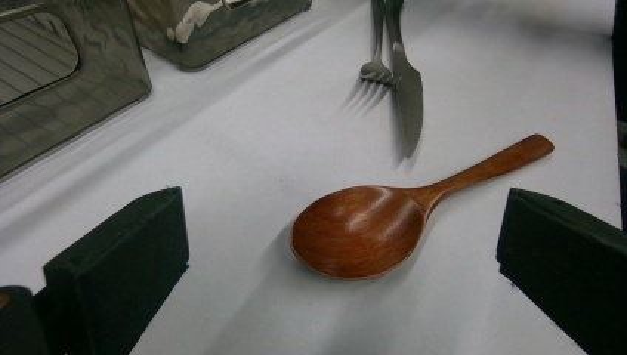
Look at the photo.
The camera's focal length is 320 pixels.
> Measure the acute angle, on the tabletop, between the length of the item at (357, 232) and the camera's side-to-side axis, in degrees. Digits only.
28
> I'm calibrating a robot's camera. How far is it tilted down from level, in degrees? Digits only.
51
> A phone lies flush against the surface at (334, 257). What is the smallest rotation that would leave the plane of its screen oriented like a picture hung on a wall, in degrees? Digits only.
64
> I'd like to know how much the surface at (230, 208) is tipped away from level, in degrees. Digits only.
0
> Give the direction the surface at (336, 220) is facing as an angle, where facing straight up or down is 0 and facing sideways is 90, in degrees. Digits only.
5
